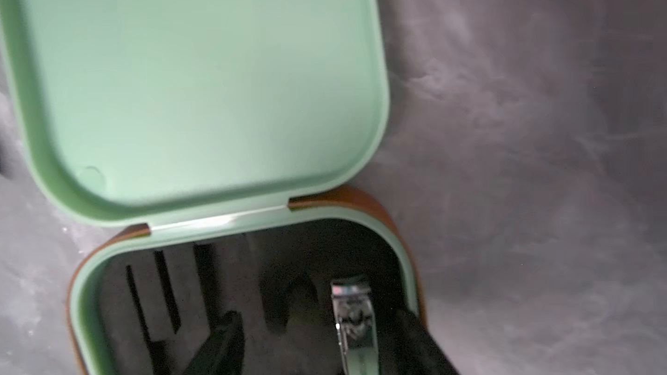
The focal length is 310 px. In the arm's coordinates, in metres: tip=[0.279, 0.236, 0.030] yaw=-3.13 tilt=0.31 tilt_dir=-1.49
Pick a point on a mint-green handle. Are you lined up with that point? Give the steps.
Mint-green handle: pixel (357, 352)
Spot straight below the gripper: (304, 314)
Gap right in the image ≈ 0.017 m
Gap up in the image ≈ -0.012 m
Image right, in the arm's axes = (cos(yaw), sin(yaw)) = (cos(-3.13), sin(-3.13)) = (-1.000, -0.012)
Image up, in the arm's axes = (-sin(yaw), cos(yaw)) = (0.012, -1.000)
Move = gap right * image right + gap up * image up = 0.017 * (-1.000, -0.012) + (-0.012) * (0.012, -1.000) = (-0.017, 0.012) m
Target = tip + move = (0.279, 0.236) + (-0.017, 0.012) = (0.262, 0.248) m
Length of the move = sqrt((-0.017)^2 + 0.012^2) = 0.021 m
Lined up (within 0.02 m)? 0.021 >= 0.02, so no
